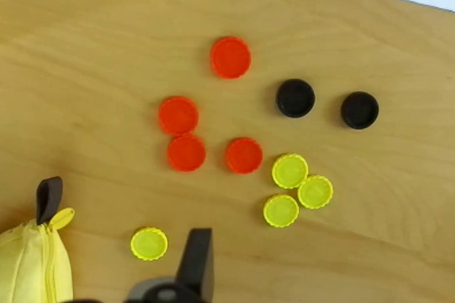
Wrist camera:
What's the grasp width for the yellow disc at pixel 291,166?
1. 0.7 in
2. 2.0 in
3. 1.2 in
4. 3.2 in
3
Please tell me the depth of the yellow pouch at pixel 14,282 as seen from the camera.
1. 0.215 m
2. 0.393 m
2
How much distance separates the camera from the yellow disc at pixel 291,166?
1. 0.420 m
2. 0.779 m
1
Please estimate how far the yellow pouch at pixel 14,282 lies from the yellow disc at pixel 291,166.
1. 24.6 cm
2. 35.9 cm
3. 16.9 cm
1
